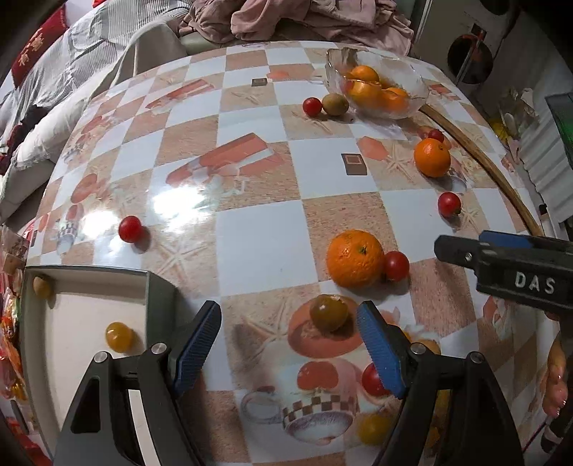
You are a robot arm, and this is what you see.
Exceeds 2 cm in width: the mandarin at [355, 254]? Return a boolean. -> true
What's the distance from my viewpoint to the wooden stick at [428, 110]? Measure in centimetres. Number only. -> 20.9
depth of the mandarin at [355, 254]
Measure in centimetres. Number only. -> 11.9
